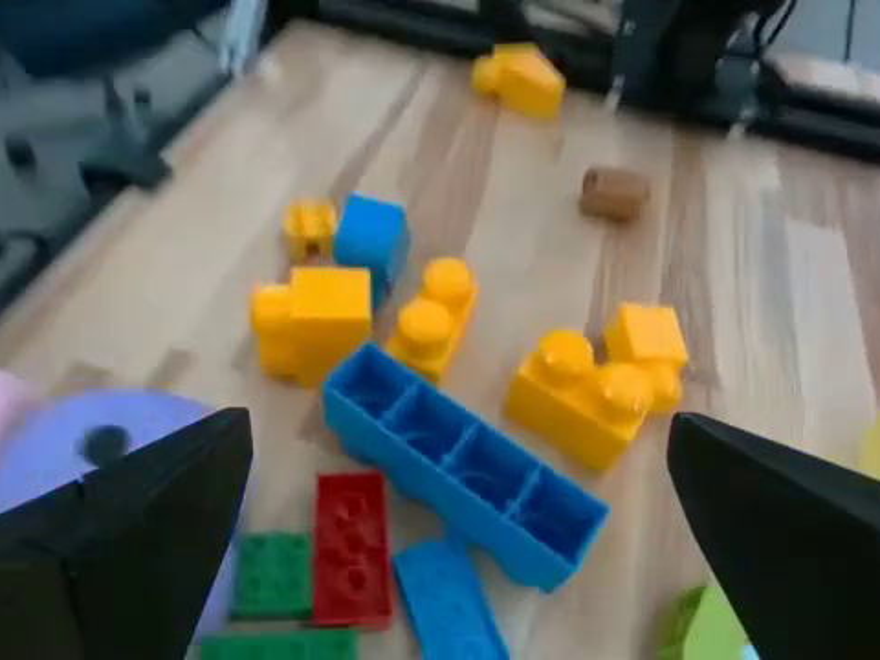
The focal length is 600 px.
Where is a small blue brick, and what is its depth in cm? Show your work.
Position in the image: (450, 611)
Endpoints: (410, 619), (483, 594)
Size in the image = sqrt((483 - 410)**2 + (619 - 594)**2) = 77 px
Actual size ~ 3.3 cm
Depth = focal length * actual size / size in the image = 600 * 3.3 / 77 = 25.7 cm
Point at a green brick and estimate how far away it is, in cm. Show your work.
Position in the image: (274, 578)
Endpoints: (272, 534), (272, 618)
Size in the image = 618 - 534 = 84 px
Actual size ~ 3.3 cm
Depth = focal length * actual size / size in the image = 600 * 3.3 / 84 = 23.6 cm
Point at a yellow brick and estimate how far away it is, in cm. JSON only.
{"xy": [433, 318], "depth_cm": 29.6}
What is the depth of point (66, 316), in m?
0.341
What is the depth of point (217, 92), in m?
0.490
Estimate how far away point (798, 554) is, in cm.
7.6
